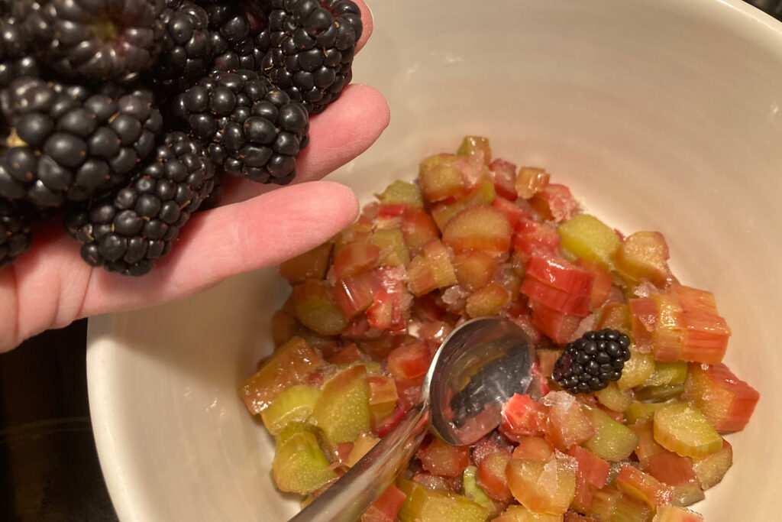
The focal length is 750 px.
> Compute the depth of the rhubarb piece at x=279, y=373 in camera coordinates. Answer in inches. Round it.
Maybe 8 in.
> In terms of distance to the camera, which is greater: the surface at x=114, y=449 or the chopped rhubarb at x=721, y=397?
It's the chopped rhubarb at x=721, y=397.
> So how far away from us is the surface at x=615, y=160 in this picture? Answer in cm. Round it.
I'd say 24 cm.
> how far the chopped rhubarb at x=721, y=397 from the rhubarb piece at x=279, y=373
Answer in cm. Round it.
Somewhere around 12 cm.
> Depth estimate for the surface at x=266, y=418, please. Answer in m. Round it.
Maybe 0.20 m.
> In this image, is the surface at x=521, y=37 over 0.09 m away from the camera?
Yep
